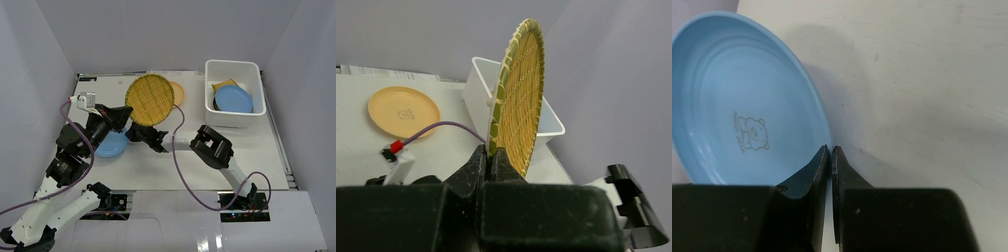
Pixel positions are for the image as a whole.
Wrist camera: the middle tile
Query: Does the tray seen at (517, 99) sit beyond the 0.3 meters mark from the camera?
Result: No
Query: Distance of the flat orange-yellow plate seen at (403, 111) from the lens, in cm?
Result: 61.7 centimeters
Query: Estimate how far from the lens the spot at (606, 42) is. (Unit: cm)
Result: 75.0 centimeters
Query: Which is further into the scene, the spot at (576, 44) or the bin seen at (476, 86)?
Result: The spot at (576, 44)
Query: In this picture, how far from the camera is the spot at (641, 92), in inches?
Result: 27.1 inches
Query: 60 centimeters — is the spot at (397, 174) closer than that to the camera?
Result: Yes
